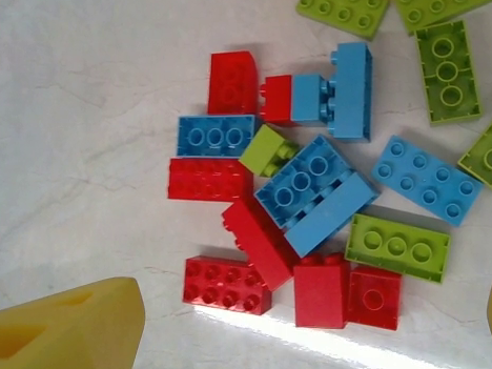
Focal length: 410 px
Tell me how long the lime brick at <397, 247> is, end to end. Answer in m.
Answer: Approximately 0.062 m.
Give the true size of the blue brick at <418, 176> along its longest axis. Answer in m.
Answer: It measures roughly 0.062 m.
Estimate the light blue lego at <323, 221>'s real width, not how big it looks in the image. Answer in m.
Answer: 0.020 m
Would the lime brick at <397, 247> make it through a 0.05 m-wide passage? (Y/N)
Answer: Y
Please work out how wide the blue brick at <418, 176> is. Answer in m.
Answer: That'd be about 0.030 m.
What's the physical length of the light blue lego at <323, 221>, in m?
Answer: 0.065 m end to end.
